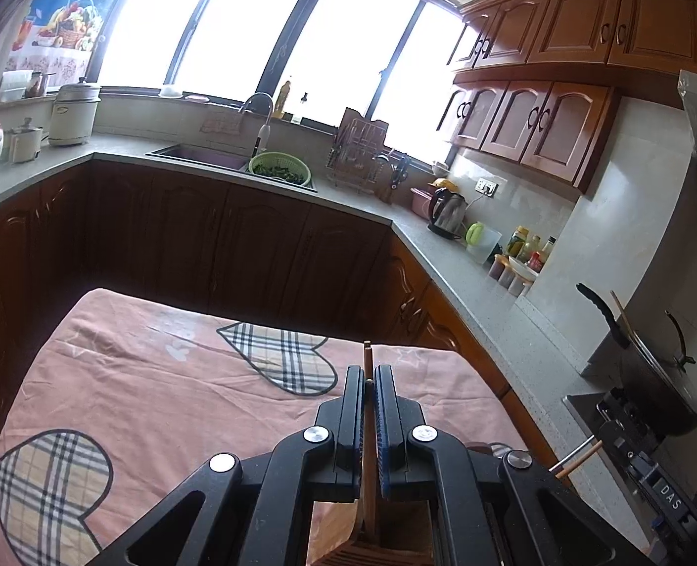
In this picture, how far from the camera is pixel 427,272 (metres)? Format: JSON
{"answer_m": 1.044}

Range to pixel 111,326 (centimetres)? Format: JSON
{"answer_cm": 38.6}

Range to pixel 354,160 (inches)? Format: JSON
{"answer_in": 67.0}

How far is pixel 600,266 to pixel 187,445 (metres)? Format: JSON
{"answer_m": 1.062}

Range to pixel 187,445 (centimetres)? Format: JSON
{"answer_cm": 29.4}

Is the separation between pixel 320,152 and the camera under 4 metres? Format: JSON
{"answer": true}

